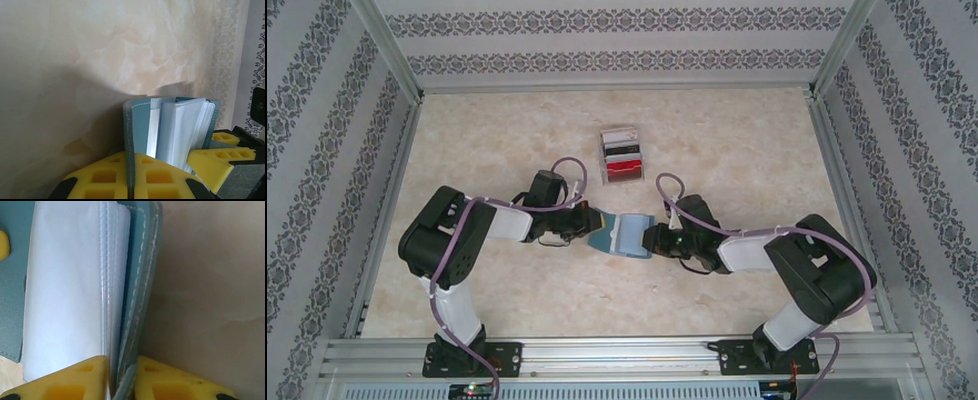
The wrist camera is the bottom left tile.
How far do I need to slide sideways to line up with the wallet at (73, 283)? 1.8 cm to the left
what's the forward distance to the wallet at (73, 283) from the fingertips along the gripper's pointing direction 2.0 cm
